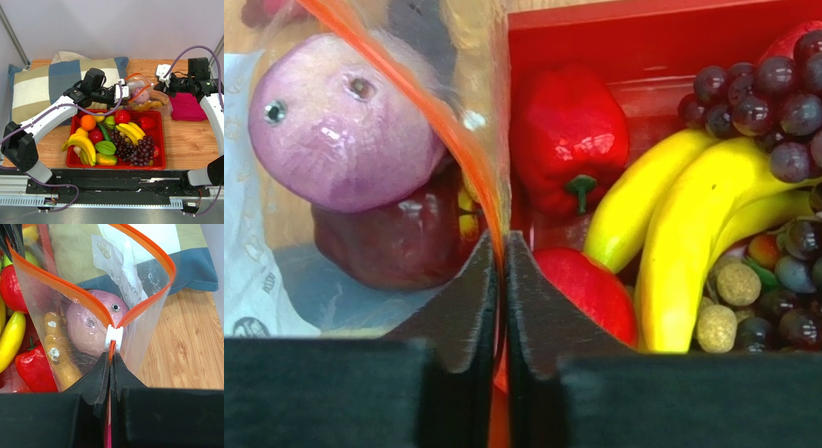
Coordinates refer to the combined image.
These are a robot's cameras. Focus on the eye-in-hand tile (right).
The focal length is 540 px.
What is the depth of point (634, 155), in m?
0.368
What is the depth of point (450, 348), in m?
0.076
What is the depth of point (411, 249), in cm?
23.7
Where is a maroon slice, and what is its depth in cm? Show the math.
Location: (391, 237)
Edges: (331, 262), (460, 217)
Span in pixels = √((460 - 331)² + (262 - 217)²) = 137 px
True span ≈ 6.3 cm
Distance from the camera = focal length · true span / span in pixels = 540 · 6.3 / 137 = 24.8 cm
